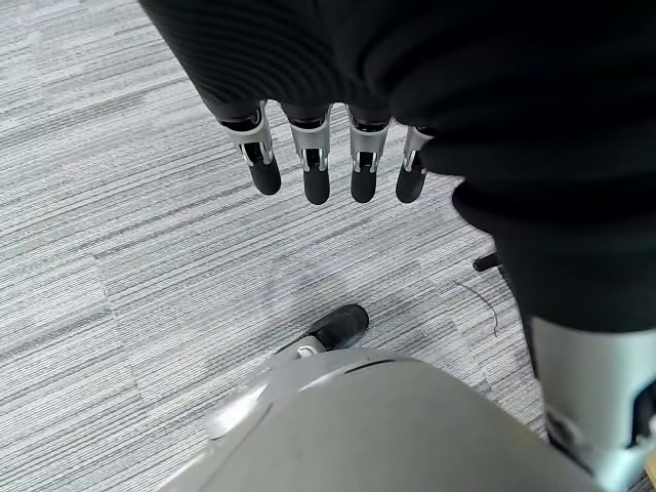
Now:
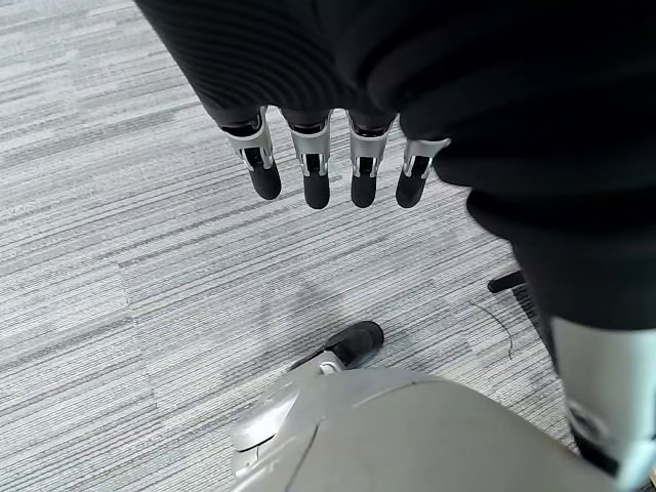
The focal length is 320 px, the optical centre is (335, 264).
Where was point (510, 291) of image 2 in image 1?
[496, 269]
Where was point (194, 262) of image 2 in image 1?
[172, 251]
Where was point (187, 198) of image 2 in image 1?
[161, 184]
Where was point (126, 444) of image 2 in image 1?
[112, 434]
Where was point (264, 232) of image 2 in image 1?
[244, 217]
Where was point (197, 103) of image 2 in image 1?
[167, 83]
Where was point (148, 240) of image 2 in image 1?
[122, 230]
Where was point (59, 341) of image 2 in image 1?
[39, 336]
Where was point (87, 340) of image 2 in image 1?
[67, 334]
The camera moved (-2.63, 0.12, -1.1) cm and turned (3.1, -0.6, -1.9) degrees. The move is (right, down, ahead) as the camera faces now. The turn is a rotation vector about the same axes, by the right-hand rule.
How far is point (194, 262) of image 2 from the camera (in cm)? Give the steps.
In image 1: (172, 251)
Lens distortion: small
With the camera's turn undone = (172, 251) rotated by (-3.1, 0.6, 1.9) degrees = (177, 263)
Disparity in x = 177 − 194 = -17 px
Pixels from centre = 177 − 335 = -158 px
Depth = (focal length × move right − pixels from centre × move ahead) / disparity = (320 × (-2.63) − (-158) × (-1.1)) / (-17) = (-841.6 − 173.8) / (-17) = -1015.4 / (-17) = 59.7 cm
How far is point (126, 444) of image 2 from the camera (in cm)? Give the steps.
In image 1: (112, 434)
Lens distortion: small
With the camera's turn undone = (112, 434) rotated by (-3.1, 0.6, 1.9) degrees = (104, 448)
Disparity in x = 104 − 126 = -22 px
Pixels from centre = 104 − 335 = -231 px
Depth = (focal length × move right − pixels from centre × move ahead) / disparity = (320 × (-2.63) − (-231) × (-1.1)) / (-22) = (-841.6 − 254.1) / (-22) = -1095.7 / (-22) = 49.8 cm
